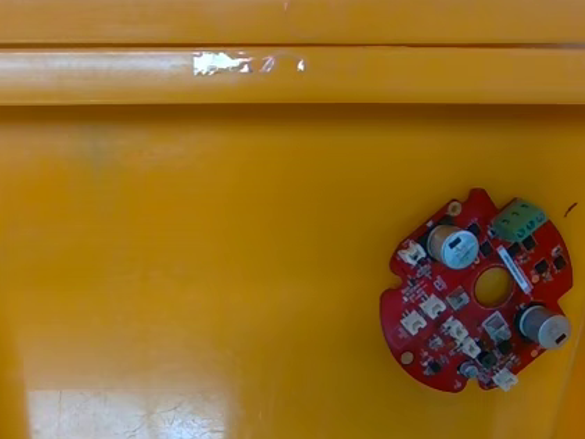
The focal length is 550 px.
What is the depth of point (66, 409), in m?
0.27
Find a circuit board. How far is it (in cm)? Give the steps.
Position in the image: (438, 325)
Edges: (446, 390), (500, 208)
Apparent size = √((500 − 446)² + (390 − 208)²) = 190 px
Physical size ≈ 8.6 cm
Depth = focal length × physical size / apparent size = 550 × 8.6 / 190 = 24.9 cm
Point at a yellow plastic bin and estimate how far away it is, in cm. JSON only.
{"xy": [164, 236], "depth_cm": 23.8}
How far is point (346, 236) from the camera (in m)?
0.24
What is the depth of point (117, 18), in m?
0.15
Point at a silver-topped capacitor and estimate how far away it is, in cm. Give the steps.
Position in the image: (542, 325)
Edges: (537, 343), (552, 311)
Apparent size = √((552 − 537)² + (343 − 311)²) = 35 px
Physical size ≈ 1.5 cm
Depth = focal length × physical size / apparent size = 550 × 1.5 / 35 = 23.6 cm
